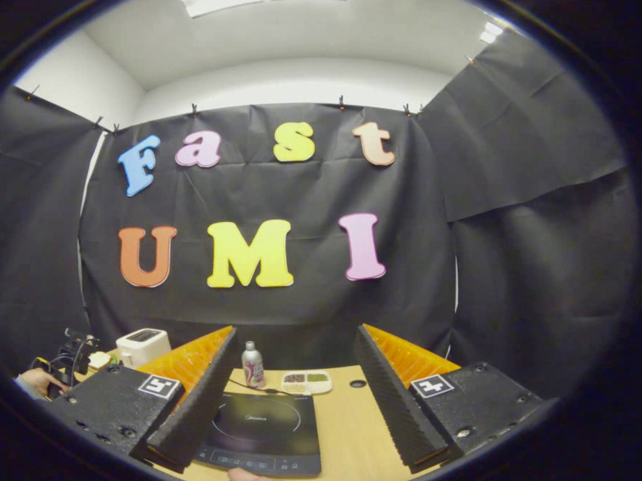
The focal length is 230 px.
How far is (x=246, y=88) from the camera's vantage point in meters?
1.239

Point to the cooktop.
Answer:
(264, 421)

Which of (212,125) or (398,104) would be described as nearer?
(212,125)

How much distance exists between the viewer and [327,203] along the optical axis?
1002 mm

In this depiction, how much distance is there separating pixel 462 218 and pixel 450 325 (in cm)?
56.1

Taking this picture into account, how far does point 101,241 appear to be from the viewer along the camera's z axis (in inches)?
31.02

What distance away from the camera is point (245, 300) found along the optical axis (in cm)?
88.7

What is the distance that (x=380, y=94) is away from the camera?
51.49 inches

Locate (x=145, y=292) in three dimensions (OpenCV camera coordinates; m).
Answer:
(-0.802, 0.281, 0.812)

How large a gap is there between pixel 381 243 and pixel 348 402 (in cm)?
70.7

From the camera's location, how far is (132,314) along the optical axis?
775 millimetres

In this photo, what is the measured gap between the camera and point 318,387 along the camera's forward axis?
22.94 inches

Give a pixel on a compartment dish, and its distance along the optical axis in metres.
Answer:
[307, 382], 0.625 metres

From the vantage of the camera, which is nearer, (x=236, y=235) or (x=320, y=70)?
(x=236, y=235)

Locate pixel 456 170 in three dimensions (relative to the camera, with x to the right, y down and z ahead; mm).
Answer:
(630, -353, 876)

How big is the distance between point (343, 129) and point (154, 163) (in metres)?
1.038

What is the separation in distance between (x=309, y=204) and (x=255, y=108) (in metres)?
0.735

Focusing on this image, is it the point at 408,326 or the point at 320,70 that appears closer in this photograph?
the point at 408,326

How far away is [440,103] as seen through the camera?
0.839 meters
